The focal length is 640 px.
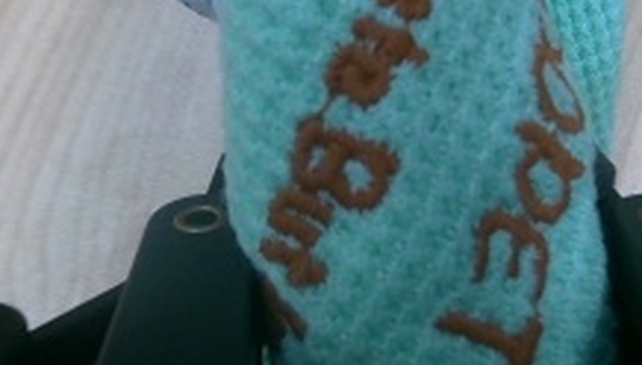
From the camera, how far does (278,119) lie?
2.58 inches

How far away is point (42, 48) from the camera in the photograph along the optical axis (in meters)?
0.144

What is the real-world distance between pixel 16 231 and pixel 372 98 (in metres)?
0.105

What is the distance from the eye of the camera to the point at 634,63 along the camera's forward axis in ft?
0.419

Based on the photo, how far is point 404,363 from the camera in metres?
0.067

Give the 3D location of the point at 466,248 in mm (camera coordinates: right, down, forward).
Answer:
(15, 7, 66)

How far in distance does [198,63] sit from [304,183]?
0.082 m

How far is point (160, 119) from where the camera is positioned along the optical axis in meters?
0.139

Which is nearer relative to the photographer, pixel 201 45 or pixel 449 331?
pixel 449 331

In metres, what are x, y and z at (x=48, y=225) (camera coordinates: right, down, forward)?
(-0.057, 0.009, 0.139)

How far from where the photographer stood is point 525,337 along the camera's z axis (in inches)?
2.65

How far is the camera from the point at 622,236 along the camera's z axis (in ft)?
0.244

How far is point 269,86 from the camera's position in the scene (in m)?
0.065

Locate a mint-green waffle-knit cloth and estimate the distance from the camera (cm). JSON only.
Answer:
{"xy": [422, 72], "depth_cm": 6.3}

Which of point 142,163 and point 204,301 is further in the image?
point 142,163

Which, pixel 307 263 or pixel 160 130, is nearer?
pixel 307 263

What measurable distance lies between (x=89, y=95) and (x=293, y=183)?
0.298ft
